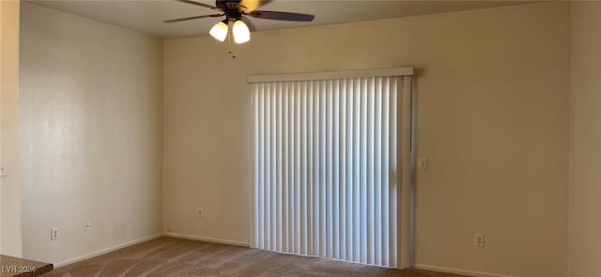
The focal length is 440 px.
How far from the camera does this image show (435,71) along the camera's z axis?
4.18 m

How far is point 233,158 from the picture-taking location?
5.15 m

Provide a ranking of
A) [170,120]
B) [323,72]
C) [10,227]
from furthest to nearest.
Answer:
[170,120], [323,72], [10,227]

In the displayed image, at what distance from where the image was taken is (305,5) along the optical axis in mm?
3891

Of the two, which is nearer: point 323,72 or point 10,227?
point 10,227

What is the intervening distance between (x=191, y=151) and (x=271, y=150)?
1.17 meters

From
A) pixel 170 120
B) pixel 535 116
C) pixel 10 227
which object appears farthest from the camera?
pixel 170 120

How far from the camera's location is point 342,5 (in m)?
3.91

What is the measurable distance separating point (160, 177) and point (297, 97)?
84.6 inches

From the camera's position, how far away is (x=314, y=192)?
467 centimetres

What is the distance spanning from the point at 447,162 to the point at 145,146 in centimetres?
346

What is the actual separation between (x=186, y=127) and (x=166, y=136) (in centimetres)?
33

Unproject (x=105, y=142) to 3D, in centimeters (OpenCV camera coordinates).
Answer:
(-212, 4, 473)

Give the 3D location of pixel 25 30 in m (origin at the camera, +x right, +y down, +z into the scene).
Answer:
(-2.45, -0.96, 3.88)

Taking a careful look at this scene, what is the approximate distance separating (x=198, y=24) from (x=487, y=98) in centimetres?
301

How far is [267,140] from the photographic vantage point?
16.0ft

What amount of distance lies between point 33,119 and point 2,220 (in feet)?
3.80

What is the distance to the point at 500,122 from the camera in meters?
3.96

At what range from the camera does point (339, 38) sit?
4.57 m

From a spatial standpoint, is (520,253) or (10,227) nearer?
(10,227)

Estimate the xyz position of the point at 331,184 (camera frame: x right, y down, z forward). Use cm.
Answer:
(32, 48, 458)

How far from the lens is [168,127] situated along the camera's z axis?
5520 millimetres
